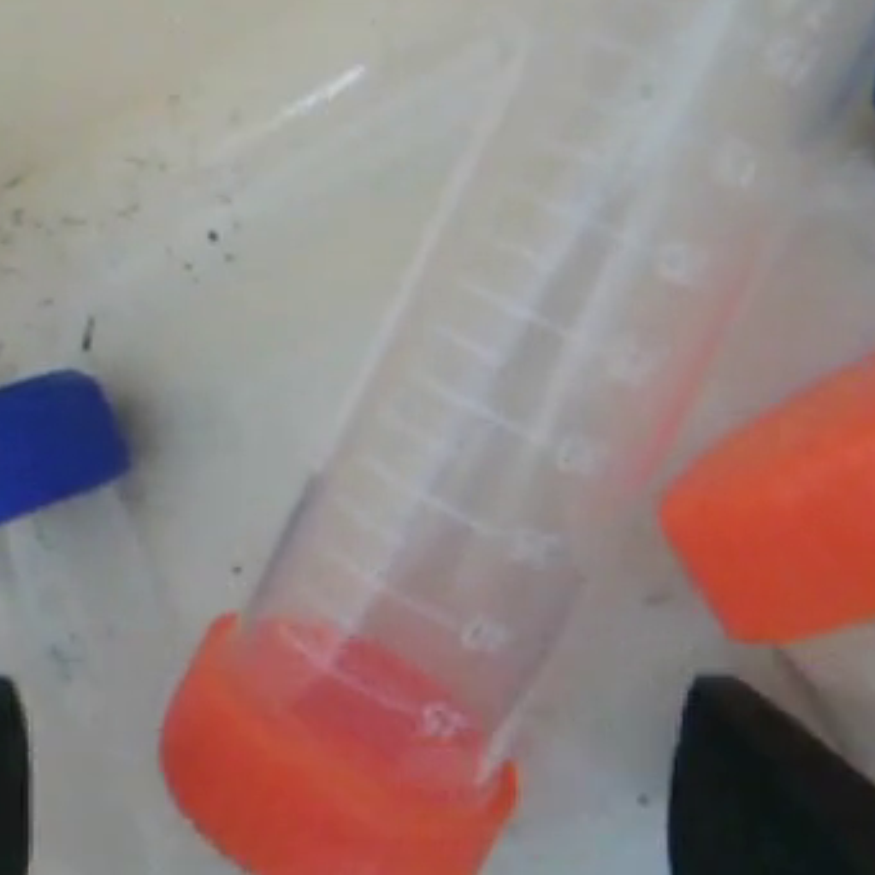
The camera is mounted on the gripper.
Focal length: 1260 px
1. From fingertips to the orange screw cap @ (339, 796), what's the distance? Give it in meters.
Around 0.009 m
